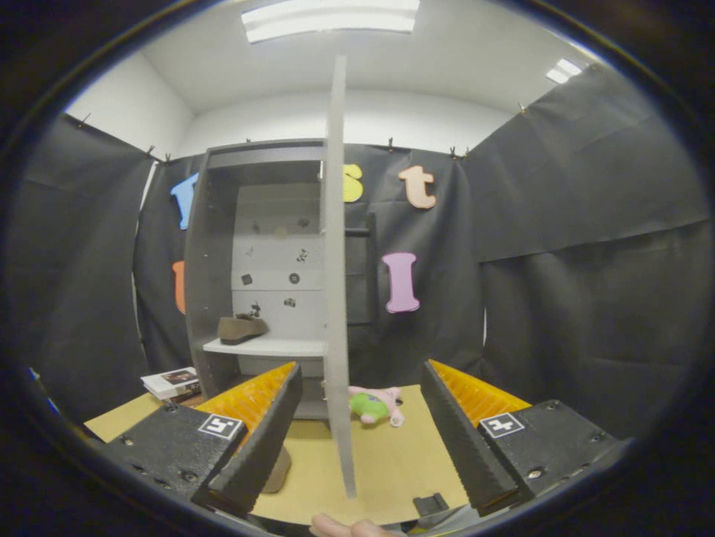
Does the small soft toy at (375, 405) fall at a range of less than 110 cm from the camera? Reply YES or NO.
=> YES
Depth estimate for pixel (214, 188), please. Round it.
=> I'd say 60 cm.
which is deeper pixel (400, 286) or pixel (210, 330)
=> I think pixel (400, 286).
